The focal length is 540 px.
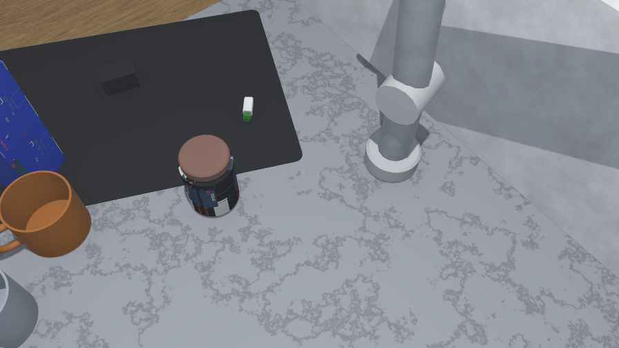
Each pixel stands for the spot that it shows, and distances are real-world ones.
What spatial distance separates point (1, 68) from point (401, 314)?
0.58 metres

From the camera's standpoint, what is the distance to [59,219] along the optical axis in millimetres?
686

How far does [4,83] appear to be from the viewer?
66.1cm

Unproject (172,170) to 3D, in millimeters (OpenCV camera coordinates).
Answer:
(-208, -5, 818)

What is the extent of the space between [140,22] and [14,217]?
1.36 metres

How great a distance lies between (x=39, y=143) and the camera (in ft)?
2.48

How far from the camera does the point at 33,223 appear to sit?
30.05 inches

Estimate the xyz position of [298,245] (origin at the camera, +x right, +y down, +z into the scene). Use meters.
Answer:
(-0.015, 0.100, 0.760)

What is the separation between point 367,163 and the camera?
818 mm

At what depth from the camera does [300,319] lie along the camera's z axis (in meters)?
0.70

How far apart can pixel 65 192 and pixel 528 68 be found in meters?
0.68

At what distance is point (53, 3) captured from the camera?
1.97 metres

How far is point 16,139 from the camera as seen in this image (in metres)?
0.71

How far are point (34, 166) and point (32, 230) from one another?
0.409ft

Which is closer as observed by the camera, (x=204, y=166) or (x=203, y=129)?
(x=204, y=166)

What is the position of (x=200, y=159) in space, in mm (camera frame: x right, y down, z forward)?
(-141, -18, 698)

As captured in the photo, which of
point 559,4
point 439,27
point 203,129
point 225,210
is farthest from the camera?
point 203,129

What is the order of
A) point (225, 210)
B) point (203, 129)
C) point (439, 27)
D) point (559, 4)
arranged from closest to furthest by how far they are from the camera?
point (439, 27) < point (559, 4) < point (225, 210) < point (203, 129)

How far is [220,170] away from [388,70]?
0.49 m

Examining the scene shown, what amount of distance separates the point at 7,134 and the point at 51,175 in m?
0.07

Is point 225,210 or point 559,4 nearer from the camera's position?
point 559,4

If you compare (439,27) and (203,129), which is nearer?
(439,27)

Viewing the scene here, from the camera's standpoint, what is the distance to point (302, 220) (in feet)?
2.56
